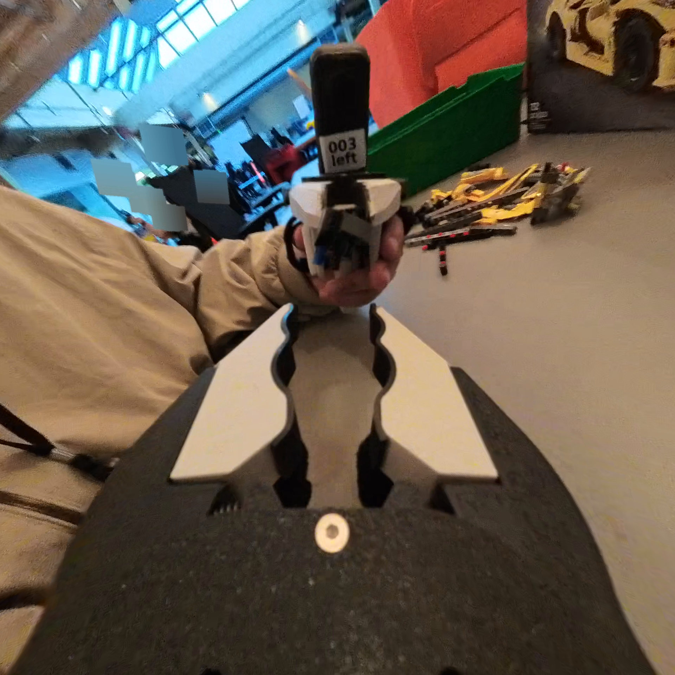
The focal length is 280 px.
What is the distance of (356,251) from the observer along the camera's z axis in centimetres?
20.2

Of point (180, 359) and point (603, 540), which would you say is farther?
point (180, 359)

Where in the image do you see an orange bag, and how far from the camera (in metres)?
[439,46], 0.570 metres

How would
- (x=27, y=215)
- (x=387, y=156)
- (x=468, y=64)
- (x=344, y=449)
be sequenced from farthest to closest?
(x=468, y=64) > (x=387, y=156) > (x=27, y=215) > (x=344, y=449)

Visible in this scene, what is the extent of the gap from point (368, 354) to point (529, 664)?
24.8 centimetres

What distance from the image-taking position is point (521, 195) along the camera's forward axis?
13.72 inches

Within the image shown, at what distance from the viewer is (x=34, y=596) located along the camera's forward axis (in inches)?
7.69

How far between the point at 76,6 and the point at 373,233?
562.9 centimetres

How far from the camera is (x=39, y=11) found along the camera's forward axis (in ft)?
10.457

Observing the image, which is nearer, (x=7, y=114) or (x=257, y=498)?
(x=257, y=498)

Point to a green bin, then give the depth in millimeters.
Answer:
(450, 120), 464 millimeters

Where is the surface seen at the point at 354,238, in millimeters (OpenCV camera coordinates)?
(8, -47, 134)

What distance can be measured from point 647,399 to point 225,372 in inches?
8.50

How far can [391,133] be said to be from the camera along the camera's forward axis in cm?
64.1

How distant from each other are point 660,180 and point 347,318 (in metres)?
0.331

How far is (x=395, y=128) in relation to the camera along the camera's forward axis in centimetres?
63.5

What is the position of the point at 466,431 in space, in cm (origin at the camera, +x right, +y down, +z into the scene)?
(3.3, 2.4, 7.2)

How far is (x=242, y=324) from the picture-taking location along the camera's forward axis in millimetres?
387

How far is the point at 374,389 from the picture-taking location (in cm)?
24.9
